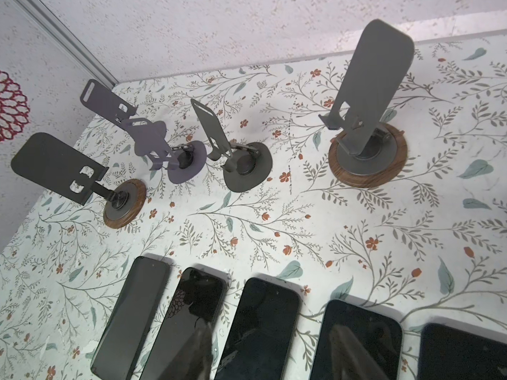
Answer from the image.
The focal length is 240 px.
In image space, the end effector points at the glossy black slab phone at column 475, row 374 after moving down.
Moving straight along its axis, the tool tip reaches the level of the grey phone stand at column 246, row 167 after 288 millimeters.
Relative to the jaws, the side-to-side position of the grey phone stand at column 246, row 167 is 34 millimeters to the left.
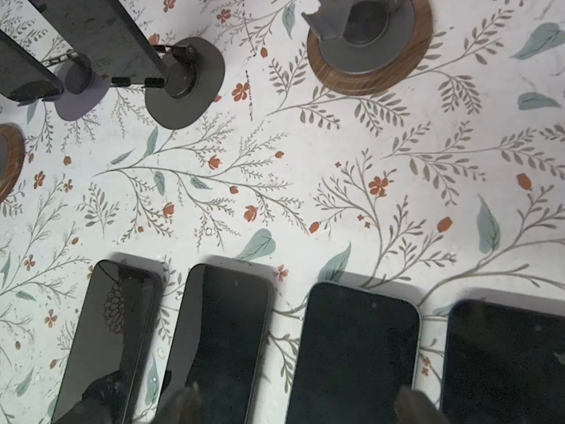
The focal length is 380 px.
Moving straight along its axis, the tool tip reaches the level of the black phone at column 99, row 387 after 136 millimeters.
Relative to the jaws, the side-to-side position of the black phone at column 99, row 387 is 149 millimeters to the left.
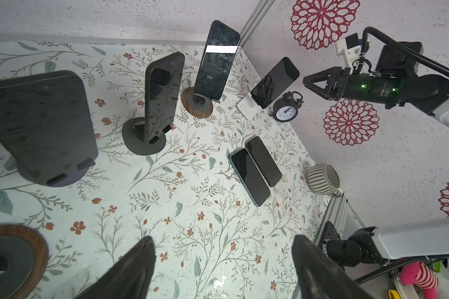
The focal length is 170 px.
Moving straight along its axis, the tool tip reaches the level of the phone at column 255, row 185 after 310 millimeters.
Relative to the jaws, the side-to-side position of the phone at column 255, row 185 is 82 millimeters to the right.
